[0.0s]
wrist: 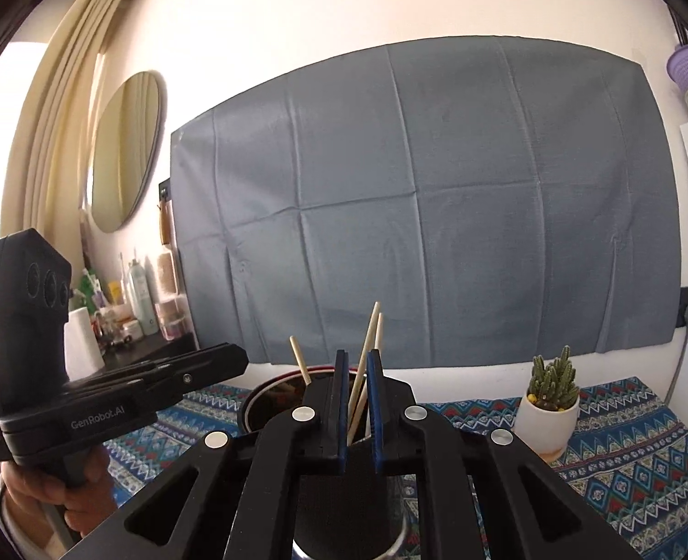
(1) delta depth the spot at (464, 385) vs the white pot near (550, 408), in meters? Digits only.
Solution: 0.238
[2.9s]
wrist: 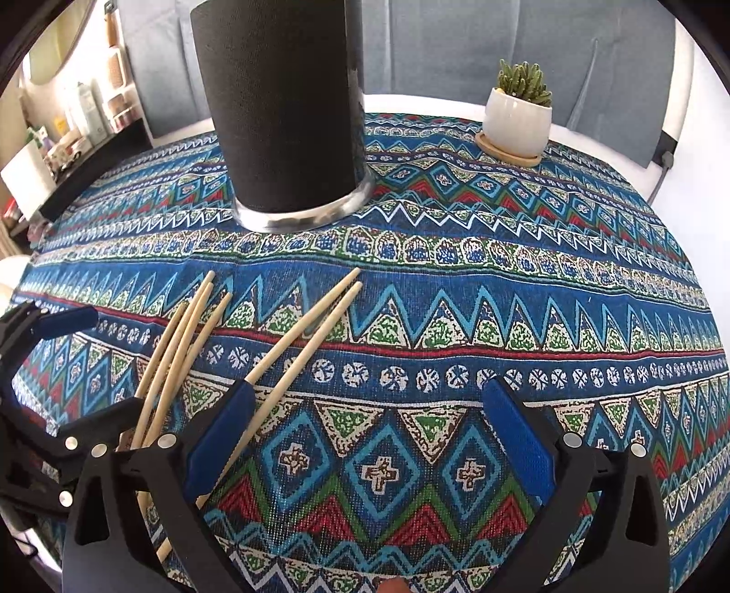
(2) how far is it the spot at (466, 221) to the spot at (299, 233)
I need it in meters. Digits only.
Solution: 0.114
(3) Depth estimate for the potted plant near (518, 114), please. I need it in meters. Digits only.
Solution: 0.201
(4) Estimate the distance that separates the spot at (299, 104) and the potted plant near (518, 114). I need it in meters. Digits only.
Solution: 0.221
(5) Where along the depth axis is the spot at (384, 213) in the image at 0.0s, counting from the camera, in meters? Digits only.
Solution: 0.448
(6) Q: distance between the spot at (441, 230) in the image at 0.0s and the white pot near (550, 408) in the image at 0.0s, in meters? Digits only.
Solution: 0.304
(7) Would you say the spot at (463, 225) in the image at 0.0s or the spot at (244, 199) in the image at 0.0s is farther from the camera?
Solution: spot at (244, 199) in the image at 0.0s
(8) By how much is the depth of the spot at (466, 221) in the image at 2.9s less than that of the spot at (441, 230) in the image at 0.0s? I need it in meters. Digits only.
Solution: 0.244
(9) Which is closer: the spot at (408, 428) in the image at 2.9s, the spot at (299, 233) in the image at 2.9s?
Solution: spot at (408, 428) in the image at 2.9s
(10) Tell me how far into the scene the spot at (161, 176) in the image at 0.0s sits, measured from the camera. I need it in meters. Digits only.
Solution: 0.617
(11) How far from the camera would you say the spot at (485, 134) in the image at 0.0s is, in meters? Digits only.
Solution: 0.368
